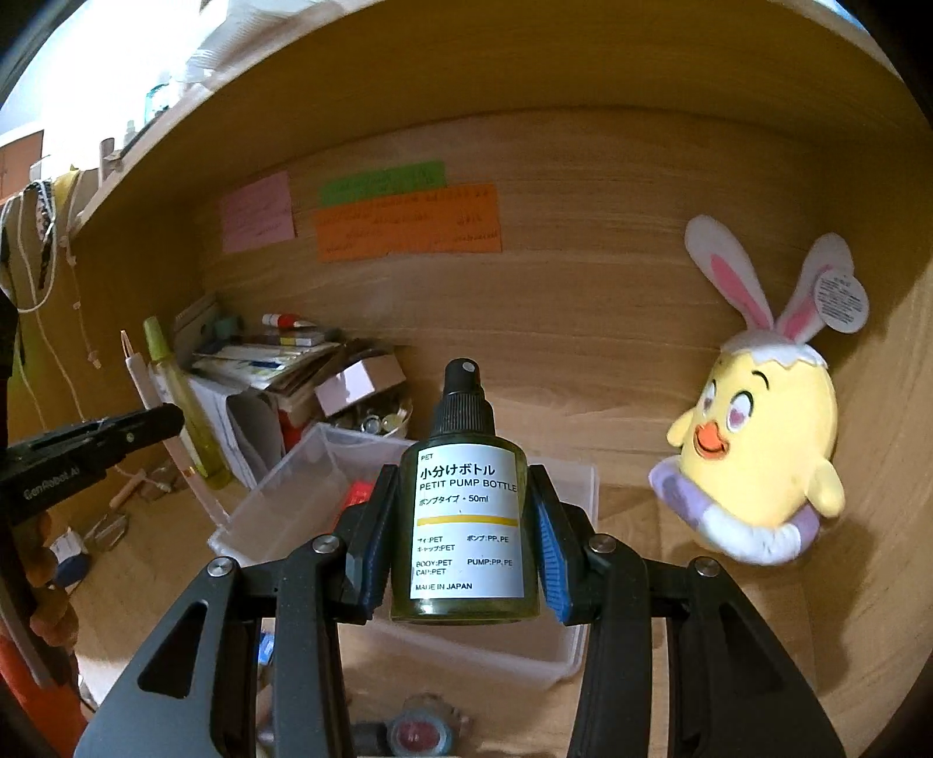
width (the small green pump bottle at [465, 554]): 3.4 cm.
the yellow bunny plush at [753, 477] / the small green pump bottle at [465, 554] distance: 22.1 cm.
far object the small green pump bottle at [465, 554] vs the yellow bunny plush at [753, 477]: The yellow bunny plush.
